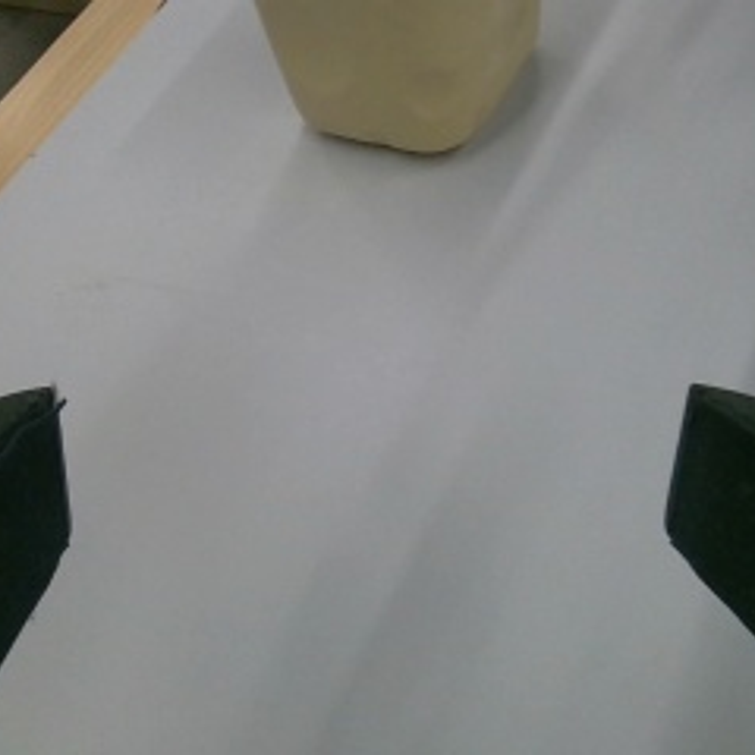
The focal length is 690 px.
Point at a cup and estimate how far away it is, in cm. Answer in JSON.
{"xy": [404, 73], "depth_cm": 22.5}
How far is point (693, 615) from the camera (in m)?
0.17
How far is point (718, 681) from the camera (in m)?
0.16
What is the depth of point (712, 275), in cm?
20.6
